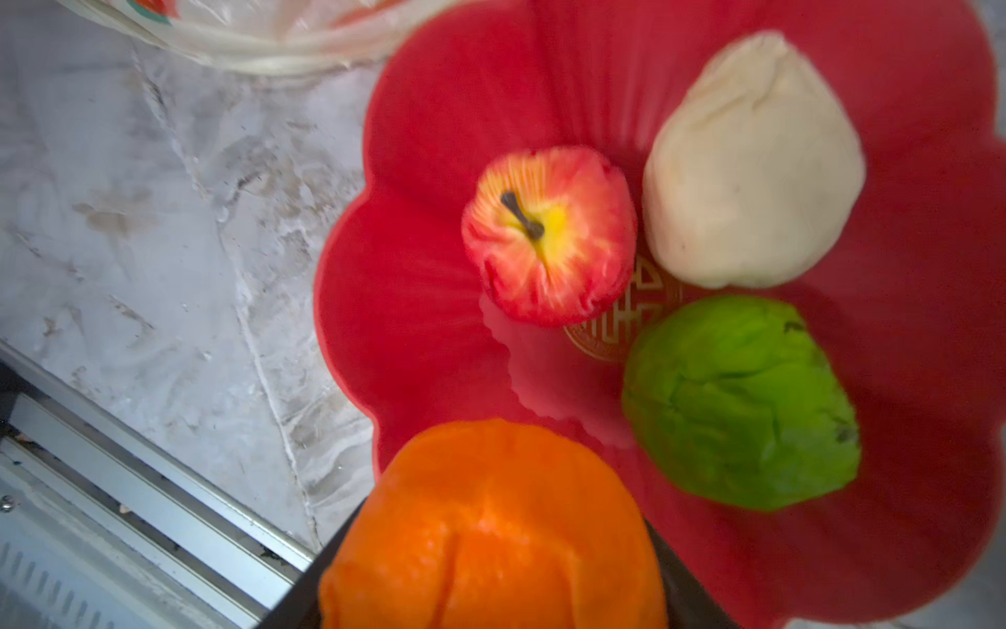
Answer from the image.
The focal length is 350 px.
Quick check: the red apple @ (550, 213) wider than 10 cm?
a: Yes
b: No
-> b
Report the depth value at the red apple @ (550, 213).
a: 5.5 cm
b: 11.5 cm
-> b
